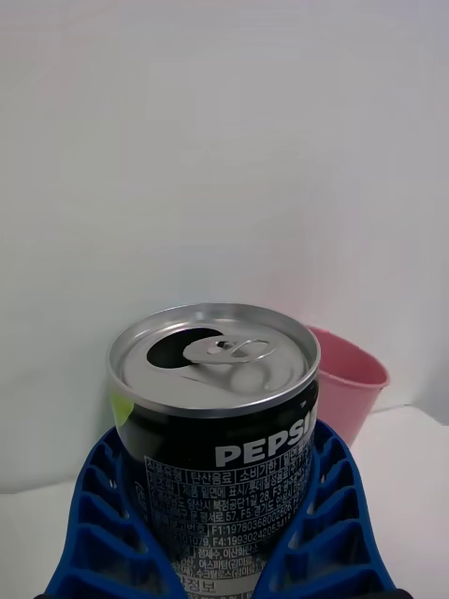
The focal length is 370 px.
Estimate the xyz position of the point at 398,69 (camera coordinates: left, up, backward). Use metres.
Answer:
(-0.220, 0.291, -0.456)

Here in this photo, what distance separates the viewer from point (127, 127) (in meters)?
0.322

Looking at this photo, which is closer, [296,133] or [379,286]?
[296,133]

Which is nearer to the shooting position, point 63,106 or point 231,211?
point 63,106

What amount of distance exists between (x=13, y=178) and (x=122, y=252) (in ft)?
0.364

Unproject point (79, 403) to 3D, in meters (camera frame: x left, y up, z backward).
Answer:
(0.160, -0.115, -0.410)

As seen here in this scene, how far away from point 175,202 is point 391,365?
0.619 metres

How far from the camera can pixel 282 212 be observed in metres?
0.453

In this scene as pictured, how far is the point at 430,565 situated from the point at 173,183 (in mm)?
578

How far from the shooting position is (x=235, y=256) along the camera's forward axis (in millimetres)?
441

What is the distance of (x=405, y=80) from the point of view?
46.9cm

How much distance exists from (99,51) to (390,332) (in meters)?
0.655

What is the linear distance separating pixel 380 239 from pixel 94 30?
0.469 metres

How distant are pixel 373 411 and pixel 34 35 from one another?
873mm

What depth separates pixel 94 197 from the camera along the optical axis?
1.085 feet

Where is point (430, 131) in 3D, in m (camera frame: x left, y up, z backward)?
(-0.305, 0.249, -0.534)

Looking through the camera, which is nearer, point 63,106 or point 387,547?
point 63,106

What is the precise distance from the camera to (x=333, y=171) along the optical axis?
469mm

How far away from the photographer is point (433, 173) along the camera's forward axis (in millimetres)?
579

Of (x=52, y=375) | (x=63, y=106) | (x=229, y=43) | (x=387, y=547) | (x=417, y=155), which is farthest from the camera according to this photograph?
(x=417, y=155)

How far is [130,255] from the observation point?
37.1 centimetres

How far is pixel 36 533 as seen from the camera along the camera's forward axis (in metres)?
0.372

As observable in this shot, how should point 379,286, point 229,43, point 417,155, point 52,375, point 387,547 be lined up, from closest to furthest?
point 229,43, point 52,375, point 387,547, point 417,155, point 379,286
